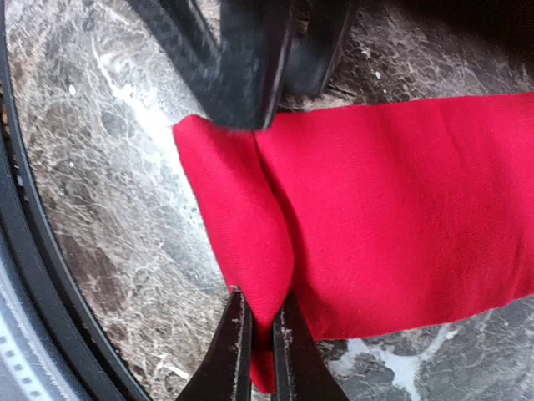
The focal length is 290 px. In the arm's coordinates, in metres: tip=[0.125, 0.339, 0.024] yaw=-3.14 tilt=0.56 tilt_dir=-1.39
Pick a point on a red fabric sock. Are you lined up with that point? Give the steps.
Red fabric sock: at (390, 212)
Spot straight below the gripper: (262, 303)
Gap right in the picture ~ 0.039 m
Gap up in the picture ~ 0.026 m
Picture right, in the arm's axes = (cos(yaw), sin(yaw)) = (cos(-3.14), sin(-3.14)) = (-1.000, -0.002)
Picture up, in the arm's axes = (-sin(yaw), cos(yaw)) = (0.002, -1.000)
Move = gap right * picture right + gap up * picture up = 0.039 * (-1.000, -0.002) + 0.026 * (0.002, -1.000) = (-0.039, -0.026) m
Goal = tip + move = (0.125, 0.339) + (-0.039, -0.026) = (0.086, 0.313) m
Length of the move = sqrt((-0.039)**2 + (-0.026)**2) = 0.047 m
Lined up (within 0.02 m)? 0.047 >= 0.02, so no
